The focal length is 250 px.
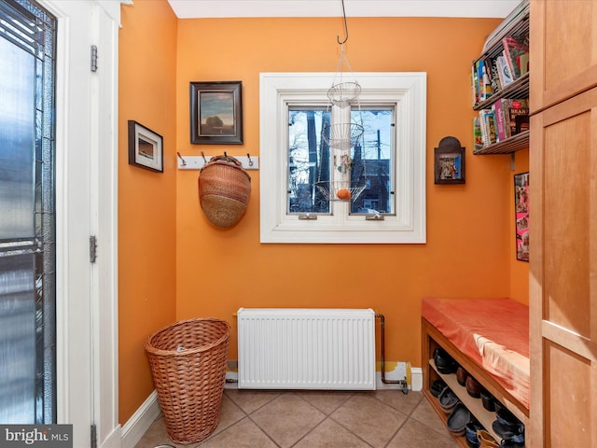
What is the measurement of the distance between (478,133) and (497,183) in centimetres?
39

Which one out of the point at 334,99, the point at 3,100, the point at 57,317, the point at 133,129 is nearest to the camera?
the point at 3,100

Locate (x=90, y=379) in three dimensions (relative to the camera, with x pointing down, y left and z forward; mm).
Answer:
(704, 946, 1133)

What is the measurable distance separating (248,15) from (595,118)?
2.07 m

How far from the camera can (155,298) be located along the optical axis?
160cm

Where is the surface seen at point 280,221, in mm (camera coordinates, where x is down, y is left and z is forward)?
(-18, 137, 1881)

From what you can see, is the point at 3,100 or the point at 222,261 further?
the point at 222,261

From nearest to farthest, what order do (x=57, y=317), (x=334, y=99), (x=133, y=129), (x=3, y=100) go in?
(x=3, y=100) < (x=57, y=317) < (x=133, y=129) < (x=334, y=99)

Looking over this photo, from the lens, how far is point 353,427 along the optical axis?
1.46 metres

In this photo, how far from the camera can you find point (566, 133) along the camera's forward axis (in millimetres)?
777

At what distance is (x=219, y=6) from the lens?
69.5 inches

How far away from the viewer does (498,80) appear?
1633 mm

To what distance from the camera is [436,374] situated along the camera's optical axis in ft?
5.72

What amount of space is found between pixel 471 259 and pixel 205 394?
196 cm

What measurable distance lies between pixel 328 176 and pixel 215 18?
144 centimetres

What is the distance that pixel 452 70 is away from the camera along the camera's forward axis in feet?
6.05

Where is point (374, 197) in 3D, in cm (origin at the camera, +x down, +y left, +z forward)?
(-21, -59, 194)

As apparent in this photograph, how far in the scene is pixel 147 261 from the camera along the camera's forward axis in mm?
1528

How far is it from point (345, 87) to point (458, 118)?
865mm

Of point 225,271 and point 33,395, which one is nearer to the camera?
point 33,395

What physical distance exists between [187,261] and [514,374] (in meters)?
1.94

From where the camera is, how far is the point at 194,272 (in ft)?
6.15

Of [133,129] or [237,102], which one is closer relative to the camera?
[133,129]
